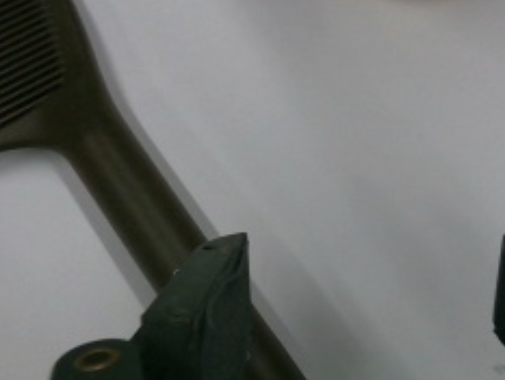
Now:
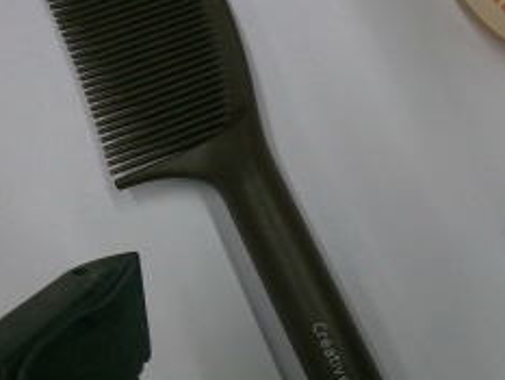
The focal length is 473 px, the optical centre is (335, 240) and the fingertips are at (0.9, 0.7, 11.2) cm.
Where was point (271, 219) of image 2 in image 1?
[118, 170]
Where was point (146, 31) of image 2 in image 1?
out of view
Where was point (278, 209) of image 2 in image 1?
[125, 160]
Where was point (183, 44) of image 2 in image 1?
[3, 11]
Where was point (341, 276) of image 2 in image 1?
[216, 226]
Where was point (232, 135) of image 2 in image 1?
[68, 94]
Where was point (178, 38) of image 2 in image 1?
out of view
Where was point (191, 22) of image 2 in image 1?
out of view
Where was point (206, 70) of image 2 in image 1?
[34, 34]
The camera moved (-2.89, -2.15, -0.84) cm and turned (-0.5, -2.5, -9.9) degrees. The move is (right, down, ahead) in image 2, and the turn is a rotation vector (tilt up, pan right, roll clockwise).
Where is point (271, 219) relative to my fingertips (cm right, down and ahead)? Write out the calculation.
Same point in image 1: (118, 170)
Lens distortion: small
With the camera's turn undone = (118, 170) rotated by (0.5, 2.5, 9.9) degrees = (157, 133)
Shift in x = 157 − 271 = -114 px
Pixels from centre = 157 − 335 = -178 px
Depth = (focal length × move right − pixels from centre × move ahead) / shift = (473 × (-2.89) − (-178) × (-0.84)) / (-114) = (-1366.97 − 149.52) / (-114) = -1516.49 / (-114) = 13.3 cm
Right of the camera = (x − centre x) × depth / focal length = (271 − 335) × 13.3 / 473 = -1.8 cm
Down from the camera = (y − centre y) × depth / focal length = (219 − 240) × 13.3 / 473 = -0.6 cm
From the fingertips = (right, down, depth) − fingertips = (-1.8, -0.6, 13.3) − (0.9, 0.7, 11.2) = (-2.7, -1.3, 2.1) cm
Between the fingers? no
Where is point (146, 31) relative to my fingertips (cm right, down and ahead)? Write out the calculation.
Same point in image 1: out of view, so can't triangulate
Estimated depth ≈ 14.6 cm
Right of the camera = (x − centre x) × depth / focal length = (146 − 335) × 14.6 / 473 = -5.8 cm
Down from the camera = (y − centre y) × depth / focal length = (31 − 240) × 14.6 / 473 = -6.5 cm
From the fingertips = (right, down, depth) − fingertips = (-5.8, -6.5, 14.6) − (0.9, 0.7, 11.2) = (-6.7, -7.2, 3.4) cm
Between the fingers? no
